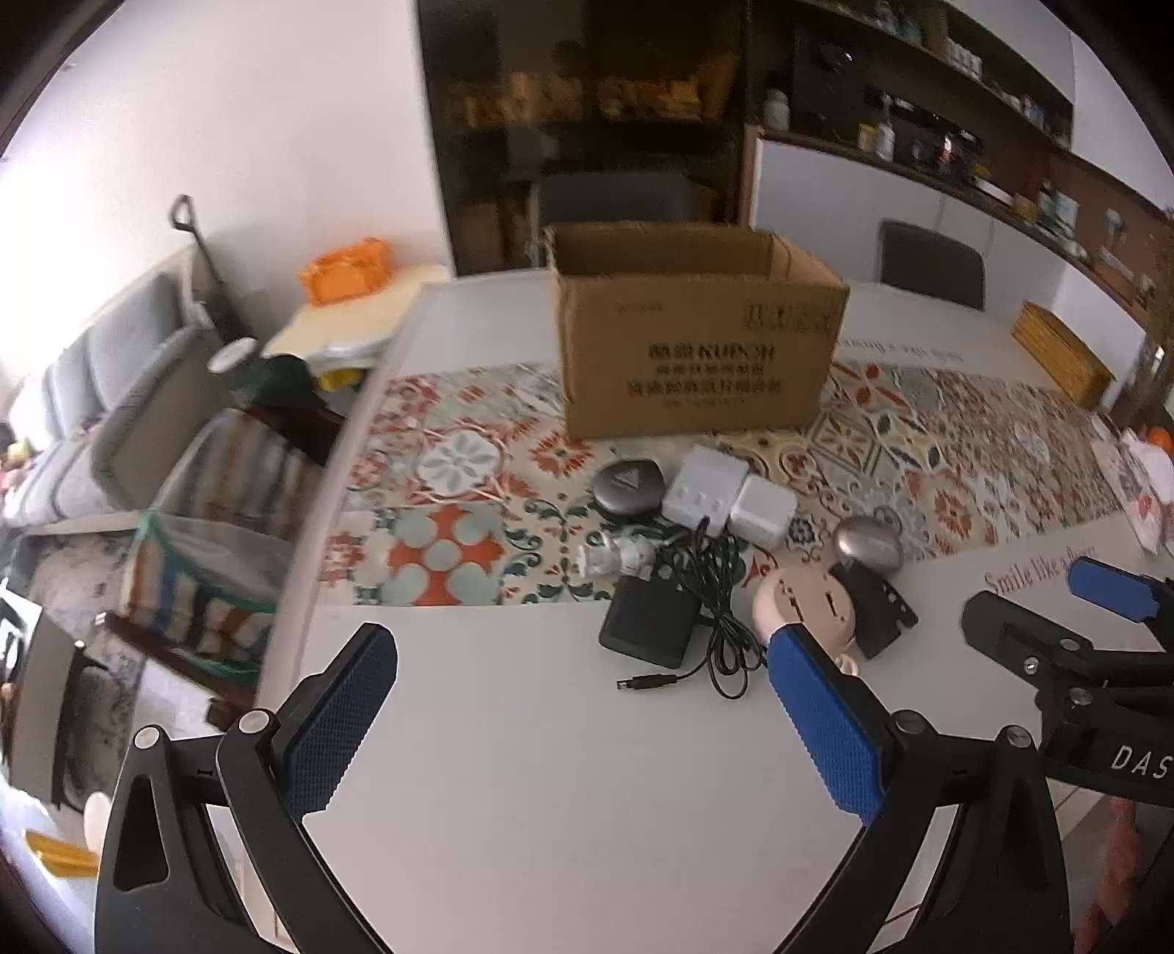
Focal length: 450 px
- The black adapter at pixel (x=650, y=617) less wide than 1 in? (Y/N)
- N.
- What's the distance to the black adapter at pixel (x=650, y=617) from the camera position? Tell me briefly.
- 10.1 in from the camera.
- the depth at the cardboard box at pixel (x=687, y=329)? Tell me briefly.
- 12.1 in.
